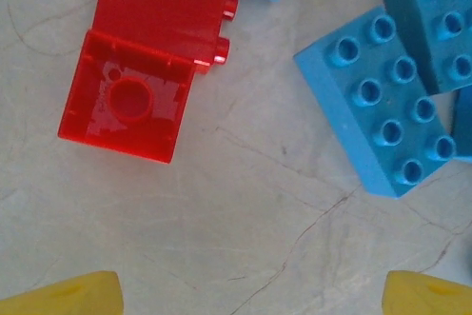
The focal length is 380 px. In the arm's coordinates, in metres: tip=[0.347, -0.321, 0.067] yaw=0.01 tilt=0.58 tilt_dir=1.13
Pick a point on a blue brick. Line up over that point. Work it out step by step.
Blue brick: pixel (380, 101)
Going straight down, the gripper lands at: (217, 253)
Gap right in the picture ≈ 0.054 m
Gap up in the picture ≈ 0.053 m
Picture right, in the arm's axes = (cos(yaw), sin(yaw)) = (cos(0.01), sin(0.01)) = (1.000, 0.010)
Picture up, in the arm's axes = (-sin(yaw), cos(yaw)) = (-0.010, 1.000)
Move = gap right × picture right + gap up × picture up = 0.054 × (1.000, 0.010) + 0.053 × (-0.010, 1.000) = (0.053, 0.054) m
Goal = tip + move = (0.347, -0.321) + (0.053, 0.054) = (0.400, -0.267) m
Distance to move = √(0.053² + 0.054²) = 0.076 m
Lined up already (within 0.02 m)? 0.076 ≥ 0.02, so no
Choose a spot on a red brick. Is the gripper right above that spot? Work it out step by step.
Red brick: pixel (146, 25)
Going straight down, the gripper lands at: (217, 253)
Gap right in the picture ≈ -0.026 m
Gap up in the picture ≈ 0.074 m
Picture right, in the arm's axes = (cos(yaw), sin(yaw)) = (cos(0.01), sin(0.01)) = (1.000, 0.010)
Picture up, in the arm's axes = (-sin(yaw), cos(yaw)) = (-0.010, 1.000)
Move = gap right × picture right + gap up × picture up = -0.026 × (1.000, 0.010) + 0.074 × (-0.010, 1.000) = (-0.027, 0.074) m
Goal = tip + move = (0.347, -0.321) + (-0.027, 0.074) = (0.320, -0.247) m
Distance to move = √((-0.027)² + 0.074²) = 0.079 m
Lined up (within 0.02 m)? 0.079 ≥ 0.02, so no
